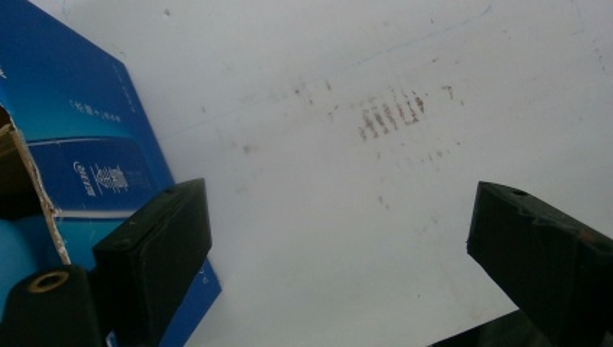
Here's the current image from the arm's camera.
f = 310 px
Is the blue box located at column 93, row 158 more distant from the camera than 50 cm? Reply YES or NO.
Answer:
NO
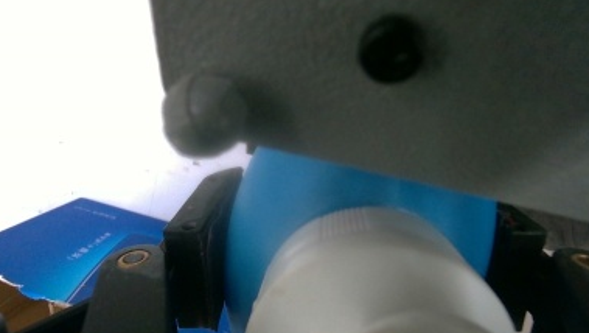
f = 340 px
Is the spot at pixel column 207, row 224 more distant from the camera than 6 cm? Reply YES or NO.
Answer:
YES
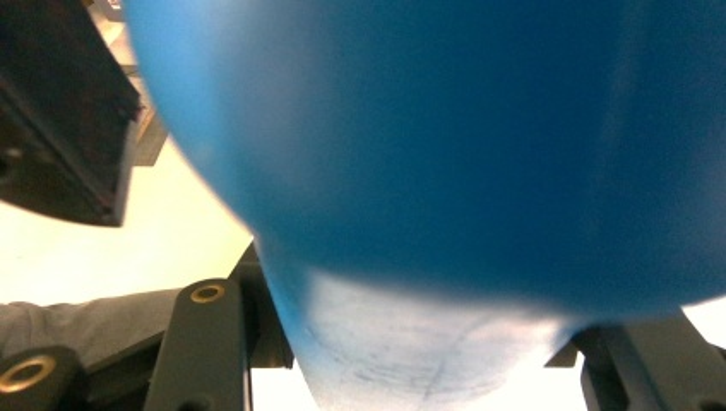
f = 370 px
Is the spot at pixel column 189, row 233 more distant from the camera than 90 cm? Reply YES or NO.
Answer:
YES
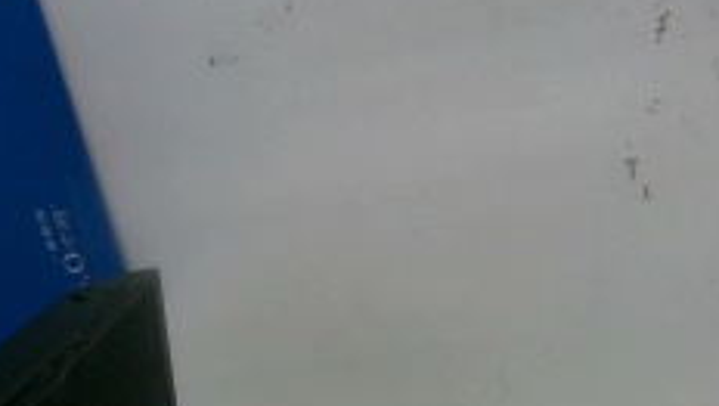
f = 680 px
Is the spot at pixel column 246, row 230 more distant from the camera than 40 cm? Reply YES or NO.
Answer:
NO
